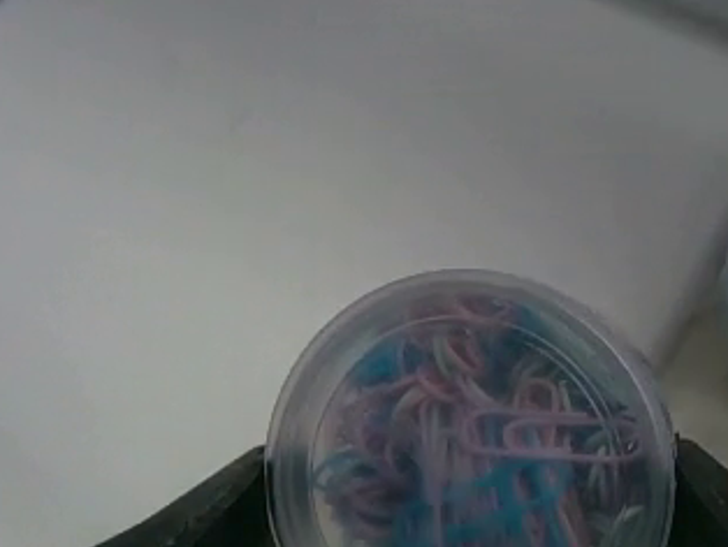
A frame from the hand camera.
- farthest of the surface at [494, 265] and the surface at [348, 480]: the surface at [494, 265]
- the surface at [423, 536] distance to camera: 0.139 metres
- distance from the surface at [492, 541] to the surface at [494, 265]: 0.239 metres
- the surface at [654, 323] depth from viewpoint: 0.339 metres
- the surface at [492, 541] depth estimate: 0.137 metres
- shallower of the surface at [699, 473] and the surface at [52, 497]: the surface at [699, 473]
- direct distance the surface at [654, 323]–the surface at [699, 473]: 0.231 metres
